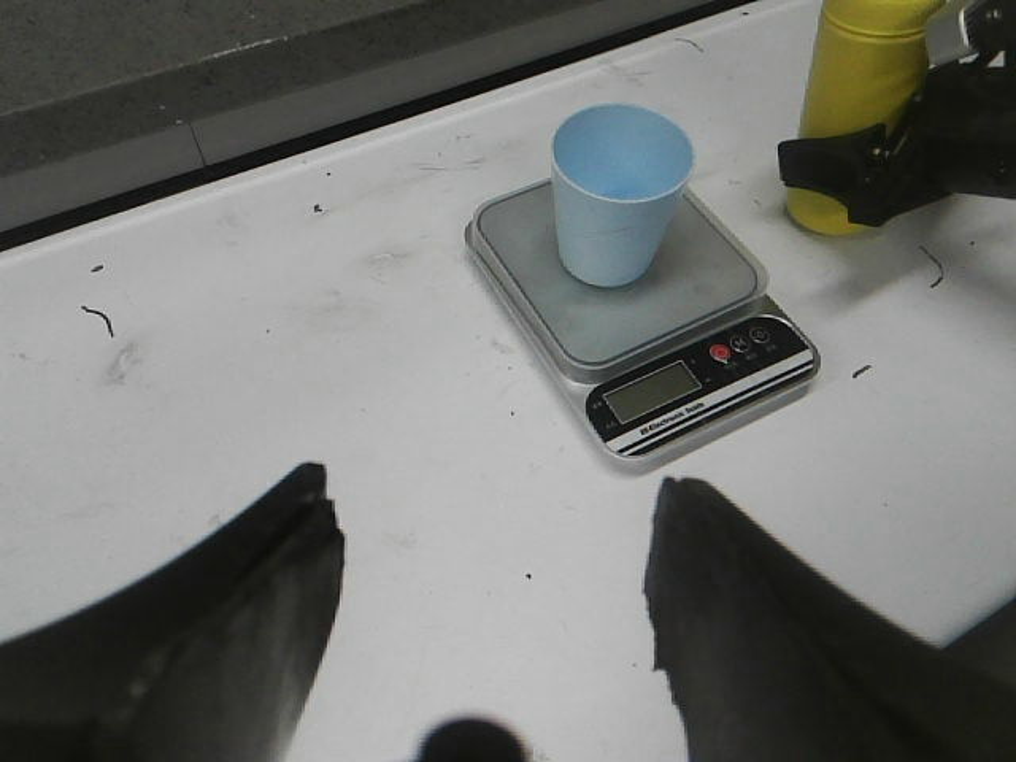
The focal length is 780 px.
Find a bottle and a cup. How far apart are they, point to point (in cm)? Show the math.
Bottle: pixel (869, 56), depth: about 42.1 cm
Cup: pixel (623, 157), depth: about 44.8 cm
Difference across the image: about 13.6 cm
Depth difference = 44.8 - 42.1 = 2.7 cm
Straight-line distance = sqrt(difference across the image^2 + depth difference^2) = sqrt(13.6^2 + 2.7^2) = 13.9 cm
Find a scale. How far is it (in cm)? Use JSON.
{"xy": [672, 357], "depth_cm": 45.0}
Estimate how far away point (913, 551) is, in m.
0.41
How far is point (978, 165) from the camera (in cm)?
41.4
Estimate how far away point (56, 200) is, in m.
0.53
